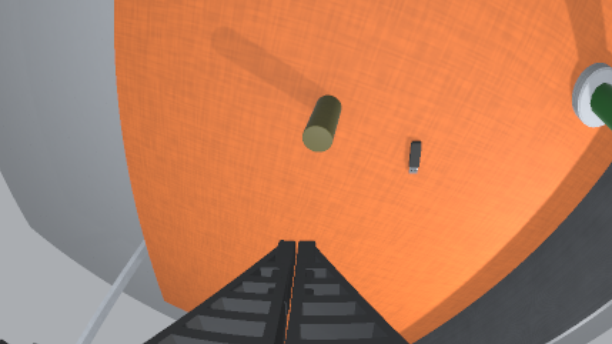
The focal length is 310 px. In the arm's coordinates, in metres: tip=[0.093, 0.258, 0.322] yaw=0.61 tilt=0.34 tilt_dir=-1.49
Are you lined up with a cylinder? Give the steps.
Cylinder: at (323, 124)
Going straight down, the gripper lands at: (356, 46)
Offset right in the picture ≈ -0.028 m
Offset up in the picture ≈ -0.067 m
Picture right, in the arm's axes = (cos(yaw), sin(yaw)) = (cos(0.61), sin(0.61)) = (0.820, 0.573)
Picture up, in the arm's axes = (-sin(yaw), cos(yaw)) = (-0.573, 0.820)
Move = offset right × picture right + offset up × picture up = -0.028 × (0.820, 0.573) + (-0.067) × (-0.573, 0.820) = (0.015, -0.071) m
New position = tip + move = (0.093, 0.258) + (0.015, -0.071) = (0.108, 0.187) m
Length of the move = √(0.015² + (-0.071)²) = 0.073 m
Lined up (within 0.02 m)? 0.073 ≥ 0.02, so no
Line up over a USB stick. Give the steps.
USB stick: at (414, 156)
Going straight down, the gripper lands at: (356, 46)
Offset right in the picture ≈ 0.086 m
Offset up in the picture ≈ -0.143 m
Picture right, in the arm's axes = (cos(yaw), sin(yaw)) = (cos(0.61), sin(0.61)) = (0.820, 0.573)
Picture up, in the arm's axes = (-sin(yaw), cos(yaw)) = (-0.573, 0.820)
Move = offset right × picture right + offset up × picture up = 0.086 × (0.820, 0.573) + (-0.143) × (-0.573, 0.820) = (0.152, -0.068) m
New position = tip + move = (0.093, 0.258) + (0.152, -0.068) = (0.245, 0.190) m
Length of the move = √(0.152² + (-0.068)²) = 0.167 m
Lined up before the move (within 0.02 m)? 0.167 ≥ 0.02, so no
